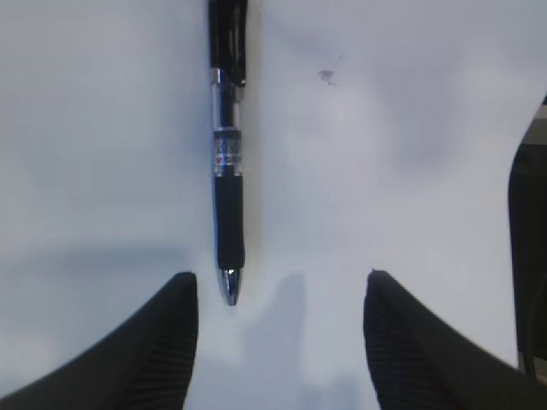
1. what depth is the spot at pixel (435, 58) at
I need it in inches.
6.6 inches.
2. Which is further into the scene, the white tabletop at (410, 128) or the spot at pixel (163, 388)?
The white tabletop at (410, 128).
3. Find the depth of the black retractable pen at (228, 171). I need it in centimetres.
16.3 centimetres.
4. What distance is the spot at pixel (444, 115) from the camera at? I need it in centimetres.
17.0 centimetres.
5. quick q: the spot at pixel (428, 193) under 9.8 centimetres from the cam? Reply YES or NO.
NO.
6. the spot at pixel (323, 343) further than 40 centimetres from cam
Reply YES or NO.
NO.
